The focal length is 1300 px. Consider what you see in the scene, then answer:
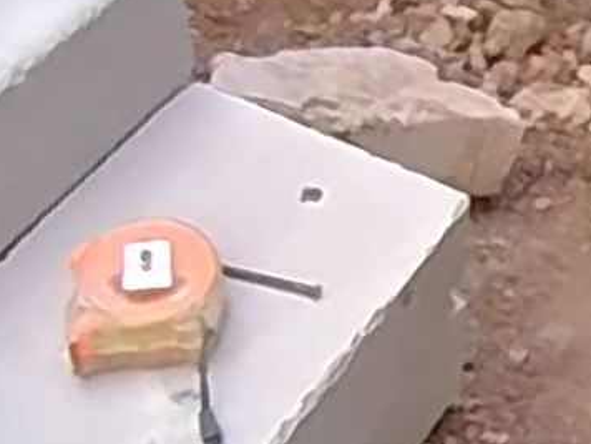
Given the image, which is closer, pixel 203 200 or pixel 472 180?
pixel 203 200

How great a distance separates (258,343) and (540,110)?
0.63 m

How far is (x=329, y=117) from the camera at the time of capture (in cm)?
101.6

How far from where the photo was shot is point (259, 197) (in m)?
0.74

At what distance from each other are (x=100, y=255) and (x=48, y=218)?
0.307 ft

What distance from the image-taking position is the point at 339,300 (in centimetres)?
69.6

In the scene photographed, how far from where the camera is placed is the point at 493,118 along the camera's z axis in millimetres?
1049

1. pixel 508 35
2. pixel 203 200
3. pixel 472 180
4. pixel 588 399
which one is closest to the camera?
pixel 203 200

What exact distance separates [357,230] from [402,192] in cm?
3.8

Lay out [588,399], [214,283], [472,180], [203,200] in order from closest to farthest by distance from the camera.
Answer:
1. [214,283]
2. [203,200]
3. [588,399]
4. [472,180]

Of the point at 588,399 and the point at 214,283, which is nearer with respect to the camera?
the point at 214,283

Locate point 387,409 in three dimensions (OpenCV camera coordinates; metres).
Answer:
(0.054, 0.111, 0.766)

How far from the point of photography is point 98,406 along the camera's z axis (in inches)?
25.86

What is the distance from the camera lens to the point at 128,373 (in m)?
0.66

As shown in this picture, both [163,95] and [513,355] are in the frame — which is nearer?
[163,95]

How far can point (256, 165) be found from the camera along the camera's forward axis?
0.77 m

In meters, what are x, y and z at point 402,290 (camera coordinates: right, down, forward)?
(0.058, 0.037, 0.703)

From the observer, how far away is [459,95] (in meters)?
1.07

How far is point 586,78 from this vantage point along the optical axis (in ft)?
4.20

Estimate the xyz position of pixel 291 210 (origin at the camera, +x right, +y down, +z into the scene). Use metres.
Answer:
(-0.002, -0.007, 0.742)

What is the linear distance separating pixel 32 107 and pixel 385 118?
1.281 ft

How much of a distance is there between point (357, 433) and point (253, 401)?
0.344 feet

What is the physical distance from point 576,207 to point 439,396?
0.33 metres
